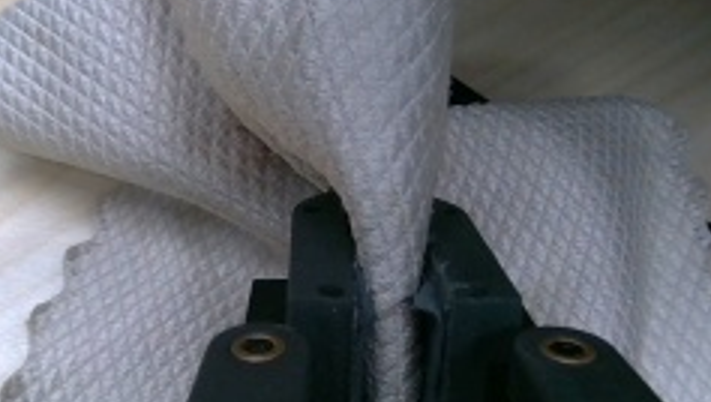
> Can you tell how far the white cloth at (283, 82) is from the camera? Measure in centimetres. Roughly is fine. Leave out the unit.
9
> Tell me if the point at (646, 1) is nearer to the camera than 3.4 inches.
No.
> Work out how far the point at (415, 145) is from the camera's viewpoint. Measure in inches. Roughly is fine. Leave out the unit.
3
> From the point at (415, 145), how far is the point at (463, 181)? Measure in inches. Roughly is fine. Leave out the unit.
1
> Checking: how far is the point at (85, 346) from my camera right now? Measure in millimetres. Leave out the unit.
95
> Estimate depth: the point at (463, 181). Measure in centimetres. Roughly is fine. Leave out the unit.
11
